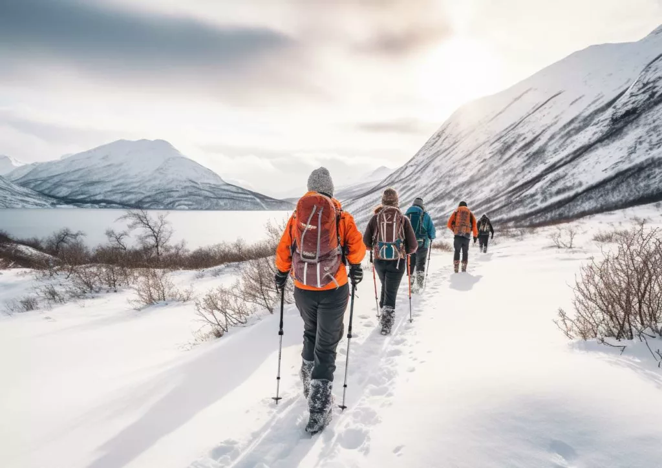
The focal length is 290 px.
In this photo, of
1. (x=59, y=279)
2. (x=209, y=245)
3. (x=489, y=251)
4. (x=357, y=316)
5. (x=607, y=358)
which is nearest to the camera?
(x=607, y=358)

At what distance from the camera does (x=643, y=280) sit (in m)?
3.59

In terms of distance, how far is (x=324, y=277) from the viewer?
10.1ft

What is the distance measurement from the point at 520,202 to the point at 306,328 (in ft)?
215

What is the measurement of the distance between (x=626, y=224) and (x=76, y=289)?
116 feet

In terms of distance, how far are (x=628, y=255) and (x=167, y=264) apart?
116 feet

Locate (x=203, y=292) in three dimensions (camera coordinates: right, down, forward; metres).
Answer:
(-7.06, 3.25, 16.03)

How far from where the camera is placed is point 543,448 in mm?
2150

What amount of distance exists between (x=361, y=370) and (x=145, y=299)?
500 inches

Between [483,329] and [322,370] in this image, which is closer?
[322,370]

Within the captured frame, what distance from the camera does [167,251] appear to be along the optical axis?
42594 mm

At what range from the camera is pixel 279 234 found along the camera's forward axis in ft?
38.4

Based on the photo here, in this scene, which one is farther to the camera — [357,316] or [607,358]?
[357,316]

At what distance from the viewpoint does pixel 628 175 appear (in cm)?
4525

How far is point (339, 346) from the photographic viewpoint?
17.0 feet

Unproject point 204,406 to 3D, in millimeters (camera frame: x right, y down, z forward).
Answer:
(-1627, 2226, 3715)

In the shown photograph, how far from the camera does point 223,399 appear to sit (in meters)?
3.85

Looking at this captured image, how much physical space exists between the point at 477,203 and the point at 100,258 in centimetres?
7062

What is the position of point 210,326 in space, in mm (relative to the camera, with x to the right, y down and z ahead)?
(-3721, 2863, 8906)

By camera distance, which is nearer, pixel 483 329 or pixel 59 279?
pixel 483 329

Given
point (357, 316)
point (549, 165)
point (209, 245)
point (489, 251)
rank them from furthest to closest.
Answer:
point (549, 165) → point (209, 245) → point (489, 251) → point (357, 316)

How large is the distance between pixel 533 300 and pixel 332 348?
4933 mm

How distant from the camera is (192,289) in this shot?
17.1 m
